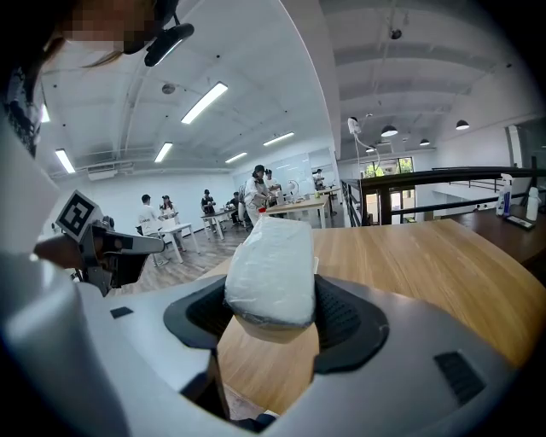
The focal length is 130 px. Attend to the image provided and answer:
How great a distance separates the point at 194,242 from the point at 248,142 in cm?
456.8

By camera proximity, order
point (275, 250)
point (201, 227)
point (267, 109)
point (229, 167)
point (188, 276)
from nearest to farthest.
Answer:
point (275, 250)
point (188, 276)
point (267, 109)
point (201, 227)
point (229, 167)

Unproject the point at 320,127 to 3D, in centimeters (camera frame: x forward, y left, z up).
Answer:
(418.4, -175.7, 328.9)

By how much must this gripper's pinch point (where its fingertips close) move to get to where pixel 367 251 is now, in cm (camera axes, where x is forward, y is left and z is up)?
(31.1, -36.2, -8.8)

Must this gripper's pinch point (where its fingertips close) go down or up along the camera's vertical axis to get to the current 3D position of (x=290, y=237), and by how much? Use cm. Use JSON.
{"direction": "up", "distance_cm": 3.5}

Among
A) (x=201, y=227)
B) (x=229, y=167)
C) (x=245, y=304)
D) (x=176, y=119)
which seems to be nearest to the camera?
(x=245, y=304)

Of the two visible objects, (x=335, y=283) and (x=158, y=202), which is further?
(x=158, y=202)

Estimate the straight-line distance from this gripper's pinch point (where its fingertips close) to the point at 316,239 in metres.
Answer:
0.574

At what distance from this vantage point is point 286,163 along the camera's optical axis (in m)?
5.071

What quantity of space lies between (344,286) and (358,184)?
33.07 inches

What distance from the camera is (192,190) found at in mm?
4774

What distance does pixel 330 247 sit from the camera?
517 millimetres

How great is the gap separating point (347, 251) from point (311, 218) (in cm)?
346.4

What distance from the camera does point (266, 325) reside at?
59 millimetres

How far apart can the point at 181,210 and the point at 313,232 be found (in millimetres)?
5253

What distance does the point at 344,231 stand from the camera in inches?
25.12

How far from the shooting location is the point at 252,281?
69 millimetres

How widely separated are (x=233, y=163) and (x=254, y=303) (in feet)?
22.325

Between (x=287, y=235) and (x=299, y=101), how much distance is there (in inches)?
172.32

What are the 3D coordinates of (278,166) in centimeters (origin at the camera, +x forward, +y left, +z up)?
(521.9, -19.4, 199.9)

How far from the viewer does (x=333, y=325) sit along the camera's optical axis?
5.6cm

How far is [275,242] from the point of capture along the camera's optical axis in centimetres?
9.4

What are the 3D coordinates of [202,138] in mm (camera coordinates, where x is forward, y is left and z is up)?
(3914, 2576, 2737)

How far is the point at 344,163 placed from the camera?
15.726 ft

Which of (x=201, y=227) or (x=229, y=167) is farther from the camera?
(x=229, y=167)

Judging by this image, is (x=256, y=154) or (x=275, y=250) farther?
(x=256, y=154)

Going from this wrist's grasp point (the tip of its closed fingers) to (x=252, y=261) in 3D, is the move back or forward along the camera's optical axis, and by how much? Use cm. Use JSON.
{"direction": "back", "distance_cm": 2.7}
